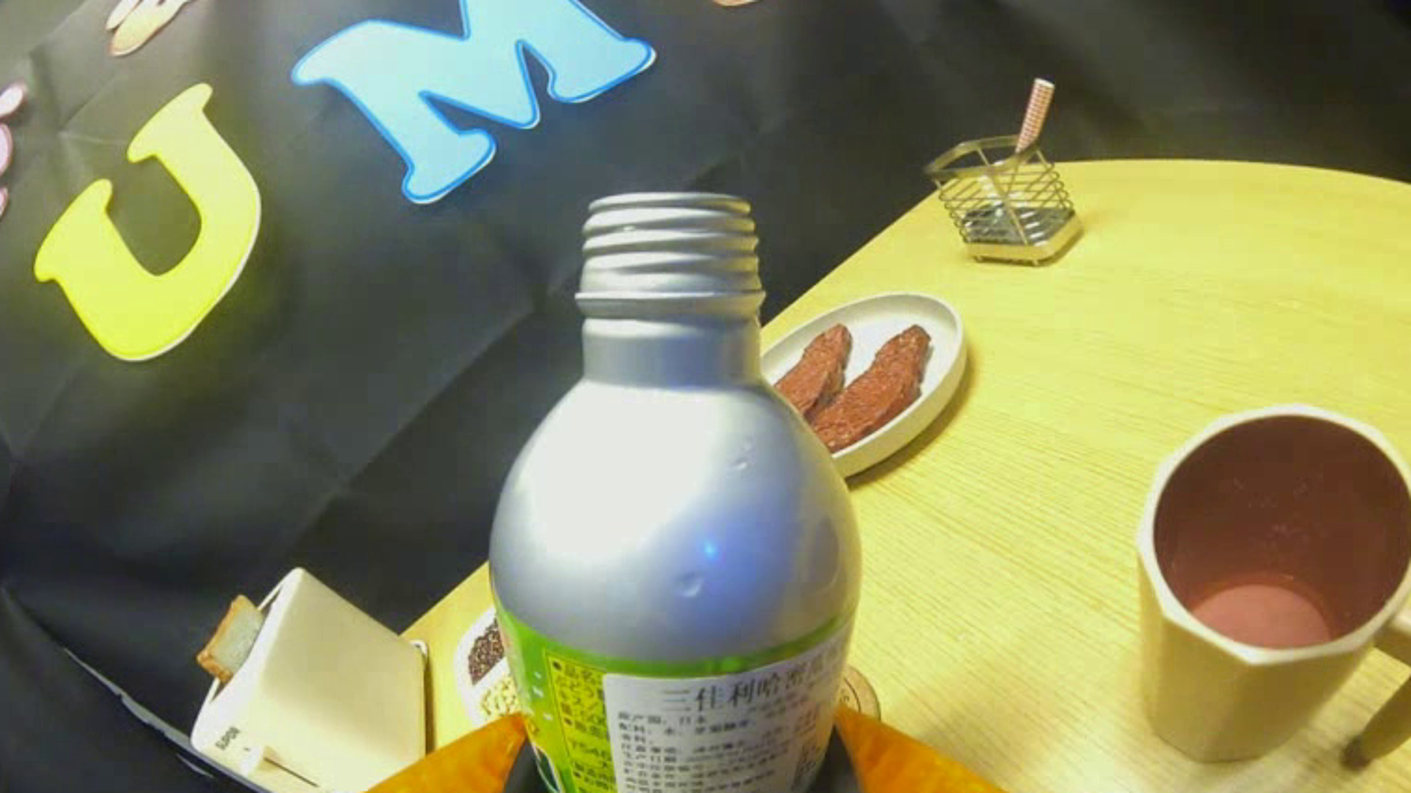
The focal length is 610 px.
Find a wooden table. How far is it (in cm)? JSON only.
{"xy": [1096, 392], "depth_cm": 29.5}
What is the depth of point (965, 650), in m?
0.234
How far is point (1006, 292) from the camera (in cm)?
42.8
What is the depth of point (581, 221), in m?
0.594
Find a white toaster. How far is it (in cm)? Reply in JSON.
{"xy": [314, 691], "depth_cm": 32.2}
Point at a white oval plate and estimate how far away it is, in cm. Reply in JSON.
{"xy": [934, 385], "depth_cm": 34.9}
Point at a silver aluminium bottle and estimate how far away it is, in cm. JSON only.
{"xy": [674, 523], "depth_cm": 8.0}
